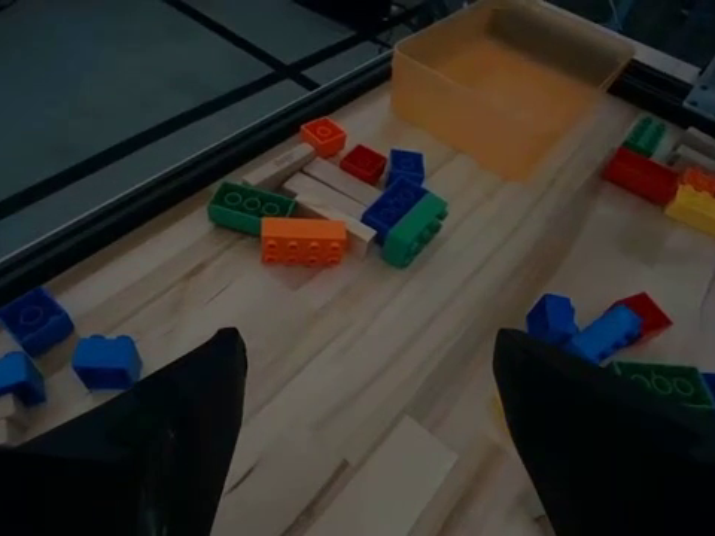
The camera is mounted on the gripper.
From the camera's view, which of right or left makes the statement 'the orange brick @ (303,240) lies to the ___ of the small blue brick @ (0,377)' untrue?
left

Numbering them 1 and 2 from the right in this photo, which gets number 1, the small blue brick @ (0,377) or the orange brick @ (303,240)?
the orange brick

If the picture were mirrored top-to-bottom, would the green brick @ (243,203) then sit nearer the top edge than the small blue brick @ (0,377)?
no

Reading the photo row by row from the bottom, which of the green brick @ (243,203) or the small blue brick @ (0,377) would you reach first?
the small blue brick

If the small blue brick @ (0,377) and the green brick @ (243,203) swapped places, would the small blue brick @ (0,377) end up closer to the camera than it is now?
no

